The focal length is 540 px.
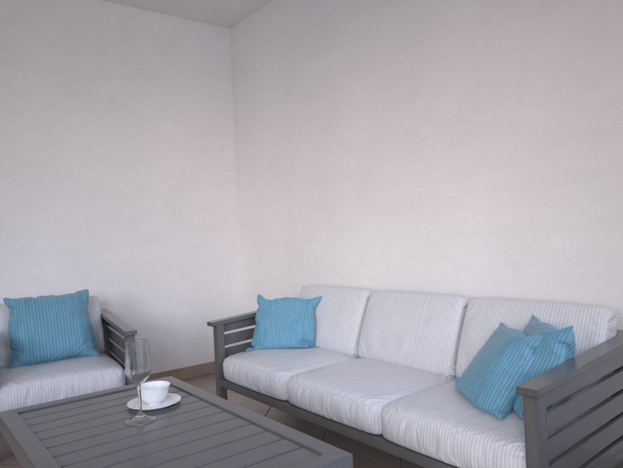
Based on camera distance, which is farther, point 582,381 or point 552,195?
point 552,195

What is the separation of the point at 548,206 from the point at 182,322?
2904 millimetres

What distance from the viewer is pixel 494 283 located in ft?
8.82

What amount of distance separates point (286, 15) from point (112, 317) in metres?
2.47

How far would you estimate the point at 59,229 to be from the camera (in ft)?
12.3

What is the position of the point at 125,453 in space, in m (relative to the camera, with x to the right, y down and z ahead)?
(-0.56, 0.66, 1.63)

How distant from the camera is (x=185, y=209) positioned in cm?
433

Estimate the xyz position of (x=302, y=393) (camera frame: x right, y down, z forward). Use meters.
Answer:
(-0.05, 0.78, 2.62)

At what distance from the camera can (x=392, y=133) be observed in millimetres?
3193

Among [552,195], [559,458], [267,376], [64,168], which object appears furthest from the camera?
[64,168]

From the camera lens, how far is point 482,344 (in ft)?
7.94

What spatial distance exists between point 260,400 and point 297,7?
270 cm

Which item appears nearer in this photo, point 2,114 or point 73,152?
point 2,114

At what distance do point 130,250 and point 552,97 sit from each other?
302 centimetres

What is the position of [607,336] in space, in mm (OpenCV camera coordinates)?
(1141, 393, 2079)

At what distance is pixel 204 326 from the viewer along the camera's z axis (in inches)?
173

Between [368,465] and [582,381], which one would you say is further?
[368,465]

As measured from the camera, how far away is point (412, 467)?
98.4 inches

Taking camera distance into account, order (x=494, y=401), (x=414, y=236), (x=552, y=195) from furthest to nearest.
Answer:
(x=414, y=236) > (x=552, y=195) > (x=494, y=401)

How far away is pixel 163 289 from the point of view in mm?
4200

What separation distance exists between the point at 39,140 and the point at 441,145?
268cm

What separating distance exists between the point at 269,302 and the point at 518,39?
6.64 ft

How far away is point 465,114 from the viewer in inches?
110
